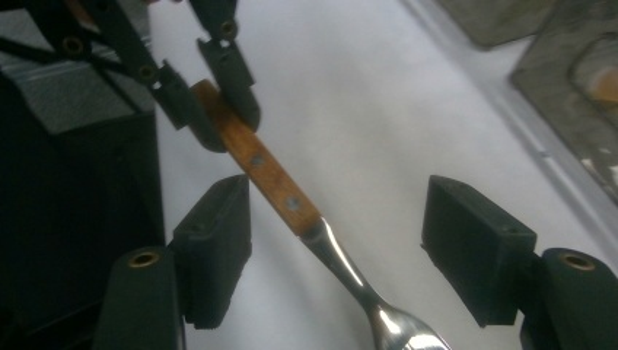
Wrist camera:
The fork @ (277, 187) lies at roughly 13.0 centimetres from the camera.
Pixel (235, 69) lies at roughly 13.5 centimetres from the camera.
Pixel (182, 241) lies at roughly 6.6 centimetres from the camera.
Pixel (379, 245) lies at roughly 16.8 centimetres from the camera.
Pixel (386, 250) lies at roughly 16.7 centimetres from the camera.
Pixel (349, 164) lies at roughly 19.2 centimetres from the camera.
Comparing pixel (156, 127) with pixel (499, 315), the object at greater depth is pixel (156, 127).
